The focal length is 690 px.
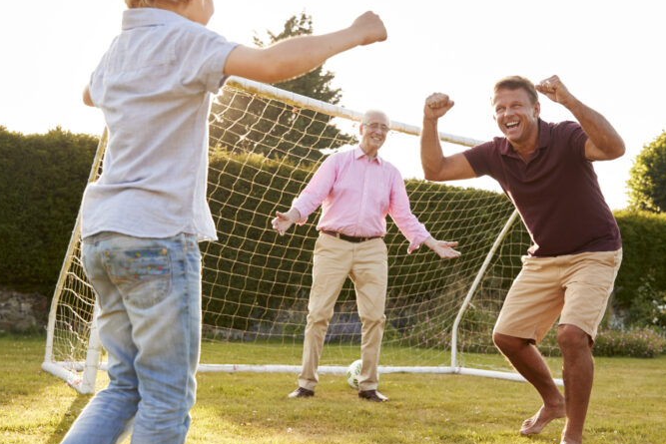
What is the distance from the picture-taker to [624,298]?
1164 cm

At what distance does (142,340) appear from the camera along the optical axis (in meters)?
1.61

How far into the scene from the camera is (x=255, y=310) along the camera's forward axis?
8.90 m

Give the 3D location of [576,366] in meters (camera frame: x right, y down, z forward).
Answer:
(1.15, 0.68, 3.21)

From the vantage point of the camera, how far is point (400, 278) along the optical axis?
379 inches

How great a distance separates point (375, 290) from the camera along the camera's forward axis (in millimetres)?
4813

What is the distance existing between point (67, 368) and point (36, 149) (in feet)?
14.3

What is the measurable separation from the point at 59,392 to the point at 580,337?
294 cm

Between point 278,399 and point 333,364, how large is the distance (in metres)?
2.68

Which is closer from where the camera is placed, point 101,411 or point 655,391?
point 101,411

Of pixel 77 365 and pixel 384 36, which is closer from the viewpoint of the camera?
pixel 384 36

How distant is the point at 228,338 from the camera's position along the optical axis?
28.1ft

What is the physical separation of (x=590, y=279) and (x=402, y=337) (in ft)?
17.7

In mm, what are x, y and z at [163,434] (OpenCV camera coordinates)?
(-388, 487, 1602)

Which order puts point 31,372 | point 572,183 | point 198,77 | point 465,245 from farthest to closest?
point 465,245, point 31,372, point 572,183, point 198,77

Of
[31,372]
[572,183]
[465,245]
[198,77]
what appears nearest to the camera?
[198,77]

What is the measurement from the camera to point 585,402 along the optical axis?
318cm

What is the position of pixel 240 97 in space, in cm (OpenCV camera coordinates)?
(-77, -104, 579)

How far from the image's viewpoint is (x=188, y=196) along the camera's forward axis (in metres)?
1.67

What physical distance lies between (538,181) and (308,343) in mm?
2068

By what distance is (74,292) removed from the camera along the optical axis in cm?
478

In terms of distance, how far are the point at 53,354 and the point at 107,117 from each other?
432 cm

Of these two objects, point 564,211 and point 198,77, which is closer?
point 198,77
